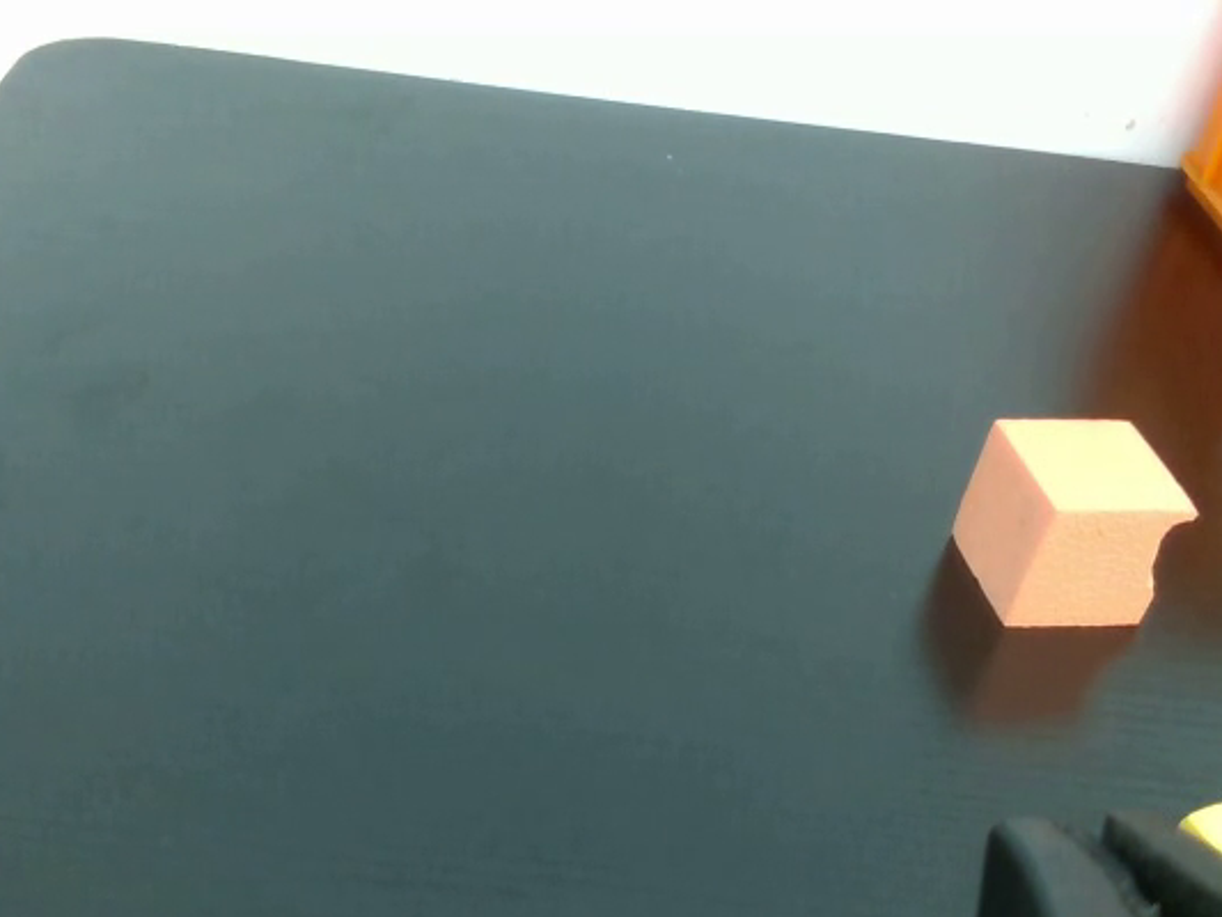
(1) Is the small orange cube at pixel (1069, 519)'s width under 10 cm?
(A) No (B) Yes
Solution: (B) Yes
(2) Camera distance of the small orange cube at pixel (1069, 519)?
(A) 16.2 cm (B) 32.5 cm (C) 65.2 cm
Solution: (B) 32.5 cm
